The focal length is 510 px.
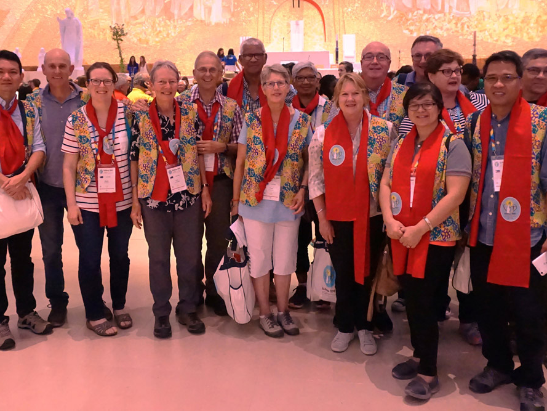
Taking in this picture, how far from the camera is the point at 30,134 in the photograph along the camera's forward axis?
341cm

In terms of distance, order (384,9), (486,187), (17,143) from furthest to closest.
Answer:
(384,9) > (17,143) > (486,187)

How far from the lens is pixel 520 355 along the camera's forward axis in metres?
2.73

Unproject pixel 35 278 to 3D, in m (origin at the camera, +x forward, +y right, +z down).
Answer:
(4.79, -2.25, 0.69)

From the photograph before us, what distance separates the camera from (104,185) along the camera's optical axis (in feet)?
11.1

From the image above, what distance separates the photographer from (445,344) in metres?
3.47

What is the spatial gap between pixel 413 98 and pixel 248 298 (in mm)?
1758

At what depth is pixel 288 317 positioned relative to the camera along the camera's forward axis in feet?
12.2

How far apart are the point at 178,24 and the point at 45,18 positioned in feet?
19.2

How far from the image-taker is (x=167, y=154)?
340cm

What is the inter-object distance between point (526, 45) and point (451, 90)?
19.2 meters

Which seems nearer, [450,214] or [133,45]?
[450,214]

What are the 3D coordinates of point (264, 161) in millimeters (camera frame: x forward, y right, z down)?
(3357, -61, -291)

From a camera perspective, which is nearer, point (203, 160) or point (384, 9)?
point (203, 160)

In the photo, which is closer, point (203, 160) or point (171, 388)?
point (171, 388)

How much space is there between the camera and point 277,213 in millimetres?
3411

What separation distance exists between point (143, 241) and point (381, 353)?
3.55 meters

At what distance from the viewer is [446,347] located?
342 cm

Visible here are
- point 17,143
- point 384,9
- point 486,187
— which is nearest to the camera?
point 486,187

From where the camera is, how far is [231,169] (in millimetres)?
3754

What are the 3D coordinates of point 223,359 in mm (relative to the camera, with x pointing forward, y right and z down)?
(3300, -327, 995)

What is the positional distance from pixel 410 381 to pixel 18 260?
270 centimetres

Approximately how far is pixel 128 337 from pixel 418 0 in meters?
19.9
